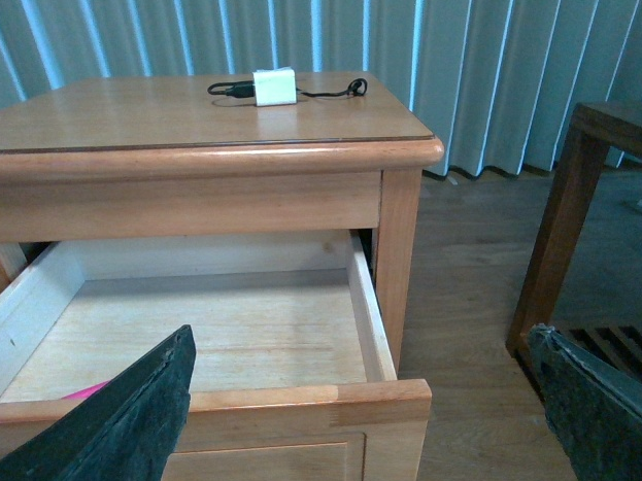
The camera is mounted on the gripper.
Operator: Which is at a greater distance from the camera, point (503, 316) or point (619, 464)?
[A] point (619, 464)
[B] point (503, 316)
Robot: [B]
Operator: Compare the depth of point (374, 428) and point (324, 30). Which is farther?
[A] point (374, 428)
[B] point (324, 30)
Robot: [B]
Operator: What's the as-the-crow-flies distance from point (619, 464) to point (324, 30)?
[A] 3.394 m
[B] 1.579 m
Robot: [B]
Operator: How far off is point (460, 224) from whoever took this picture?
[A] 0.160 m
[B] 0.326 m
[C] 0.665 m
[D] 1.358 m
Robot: [D]
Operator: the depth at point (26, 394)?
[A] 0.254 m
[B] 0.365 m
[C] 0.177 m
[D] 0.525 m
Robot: [B]
